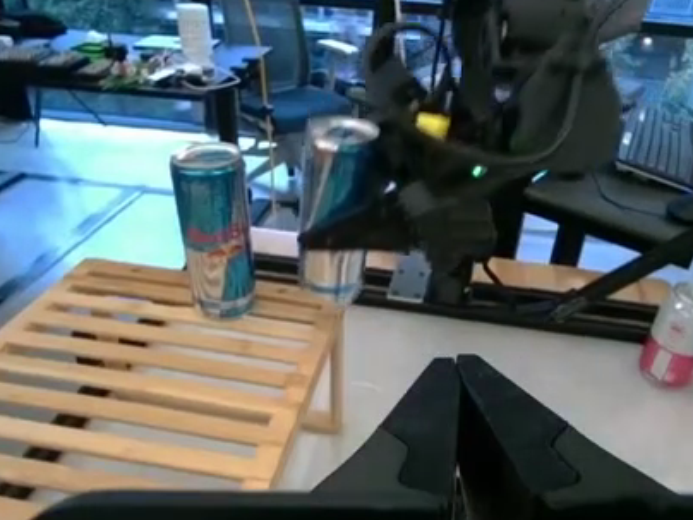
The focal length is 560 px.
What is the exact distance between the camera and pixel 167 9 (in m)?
3.513

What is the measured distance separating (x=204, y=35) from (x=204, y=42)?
2.4 cm

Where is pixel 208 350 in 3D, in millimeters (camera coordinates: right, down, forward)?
(-112, 75, 467)

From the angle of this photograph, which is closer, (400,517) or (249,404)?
(400,517)

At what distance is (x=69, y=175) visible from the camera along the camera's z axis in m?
3.206

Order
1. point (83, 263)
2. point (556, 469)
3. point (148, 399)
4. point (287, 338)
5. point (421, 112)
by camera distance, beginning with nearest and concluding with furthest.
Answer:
point (556, 469) → point (421, 112) → point (148, 399) → point (287, 338) → point (83, 263)

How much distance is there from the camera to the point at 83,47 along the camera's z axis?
2317mm

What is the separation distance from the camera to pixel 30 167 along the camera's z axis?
10.740 ft

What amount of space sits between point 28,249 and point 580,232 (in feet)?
7.870

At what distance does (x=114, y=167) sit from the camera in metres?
3.309

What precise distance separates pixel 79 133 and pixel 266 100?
163.0 centimetres

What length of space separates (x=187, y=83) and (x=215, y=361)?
5.980 ft

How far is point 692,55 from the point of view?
3164mm

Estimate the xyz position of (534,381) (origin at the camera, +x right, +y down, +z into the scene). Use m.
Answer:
(0.228, 0.147, 0.649)

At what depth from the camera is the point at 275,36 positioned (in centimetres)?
300.1

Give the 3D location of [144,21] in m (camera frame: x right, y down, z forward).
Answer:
(-1.221, -1.455, 3.567)

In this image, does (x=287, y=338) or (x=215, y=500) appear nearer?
(x=215, y=500)

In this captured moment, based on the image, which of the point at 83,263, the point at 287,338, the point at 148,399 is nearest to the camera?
the point at 148,399

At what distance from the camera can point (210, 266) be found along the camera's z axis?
442 mm

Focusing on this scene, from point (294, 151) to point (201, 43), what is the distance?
962mm

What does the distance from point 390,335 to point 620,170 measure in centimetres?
63.2

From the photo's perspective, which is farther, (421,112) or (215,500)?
(421,112)

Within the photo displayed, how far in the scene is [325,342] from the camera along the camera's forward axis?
451 mm
